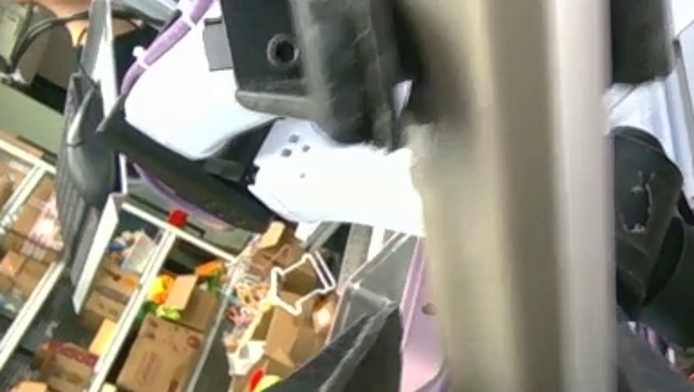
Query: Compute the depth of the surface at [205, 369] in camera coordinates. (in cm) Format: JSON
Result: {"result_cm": 392.9}
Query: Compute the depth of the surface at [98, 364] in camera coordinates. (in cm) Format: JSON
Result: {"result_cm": 370.7}
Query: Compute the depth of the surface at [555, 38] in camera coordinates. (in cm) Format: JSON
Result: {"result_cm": 7.4}
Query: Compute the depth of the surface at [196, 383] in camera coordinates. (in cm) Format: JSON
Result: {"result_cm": 386.7}
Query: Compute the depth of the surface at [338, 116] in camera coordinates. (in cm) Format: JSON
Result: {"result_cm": 8.4}
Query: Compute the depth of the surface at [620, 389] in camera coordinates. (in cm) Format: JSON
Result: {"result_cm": 10.0}
